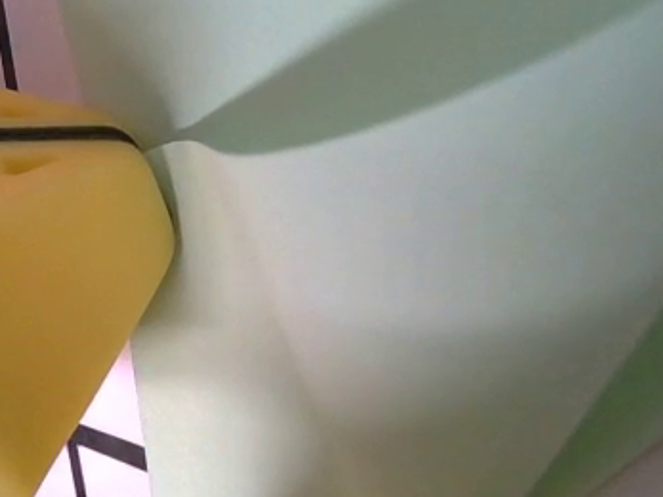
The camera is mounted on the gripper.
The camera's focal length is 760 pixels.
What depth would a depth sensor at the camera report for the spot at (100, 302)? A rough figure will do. approximately 8 cm
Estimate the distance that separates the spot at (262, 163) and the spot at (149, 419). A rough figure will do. approximately 4 cm
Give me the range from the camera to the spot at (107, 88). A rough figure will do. approximately 10 cm
